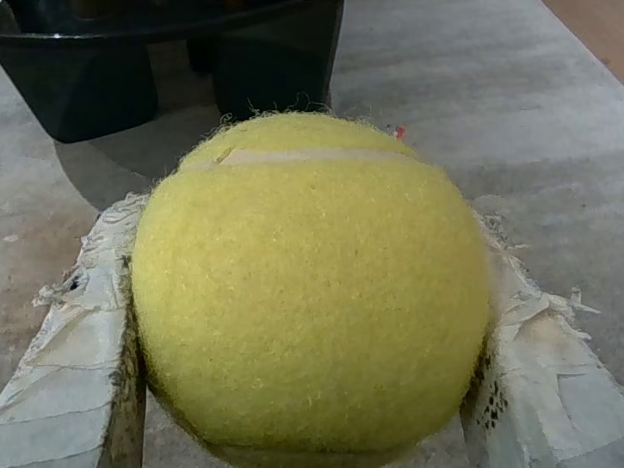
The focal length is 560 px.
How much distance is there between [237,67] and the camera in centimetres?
104.1

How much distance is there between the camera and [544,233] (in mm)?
986

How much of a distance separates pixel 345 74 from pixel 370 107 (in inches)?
5.37

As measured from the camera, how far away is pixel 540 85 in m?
1.277

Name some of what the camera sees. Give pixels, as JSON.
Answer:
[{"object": "fuzzy yellow-green tennis ball", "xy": [310, 289]}]

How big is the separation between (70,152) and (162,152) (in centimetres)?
20.2

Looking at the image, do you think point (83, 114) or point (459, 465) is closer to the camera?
point (459, 465)

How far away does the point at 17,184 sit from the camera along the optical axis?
3.480 feet

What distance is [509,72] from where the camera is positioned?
131.3 centimetres

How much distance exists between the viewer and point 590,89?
127.3 centimetres

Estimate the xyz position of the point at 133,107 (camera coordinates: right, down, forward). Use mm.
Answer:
(-378, -266, 1137)

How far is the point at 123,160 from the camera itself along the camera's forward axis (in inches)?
43.58

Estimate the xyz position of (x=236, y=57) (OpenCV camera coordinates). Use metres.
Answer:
(-0.144, -0.328, 1.024)

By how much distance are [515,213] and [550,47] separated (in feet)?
1.913

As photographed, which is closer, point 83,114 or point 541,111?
point 83,114

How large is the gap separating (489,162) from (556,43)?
1.610 ft

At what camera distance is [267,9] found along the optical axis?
634 millimetres

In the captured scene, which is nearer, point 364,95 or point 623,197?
point 623,197
